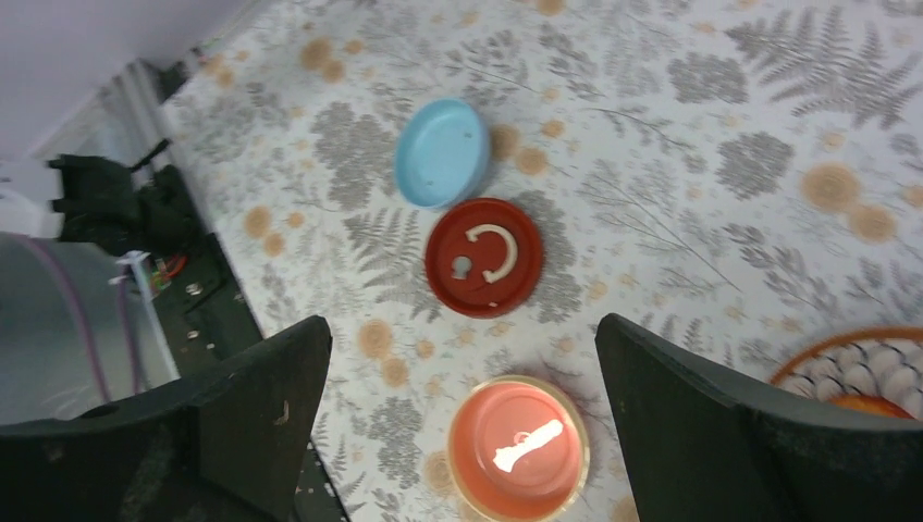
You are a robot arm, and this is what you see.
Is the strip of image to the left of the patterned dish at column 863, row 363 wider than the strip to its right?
yes

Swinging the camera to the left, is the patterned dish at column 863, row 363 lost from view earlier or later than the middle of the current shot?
earlier

